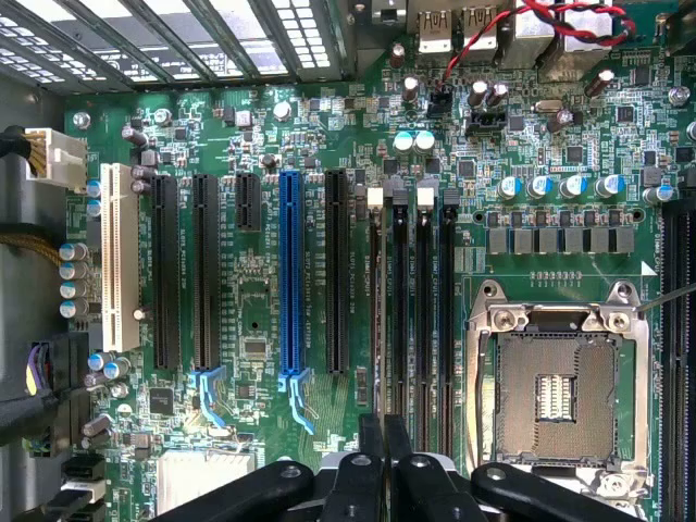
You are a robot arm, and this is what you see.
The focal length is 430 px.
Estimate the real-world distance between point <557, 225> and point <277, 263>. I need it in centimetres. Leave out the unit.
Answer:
12.6
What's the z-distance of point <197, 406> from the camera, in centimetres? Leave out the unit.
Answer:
20.5
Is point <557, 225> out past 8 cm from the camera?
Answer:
Yes.
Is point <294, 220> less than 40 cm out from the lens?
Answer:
Yes.
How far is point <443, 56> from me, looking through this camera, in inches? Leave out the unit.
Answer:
7.0
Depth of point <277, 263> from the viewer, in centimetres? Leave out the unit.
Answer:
20.0
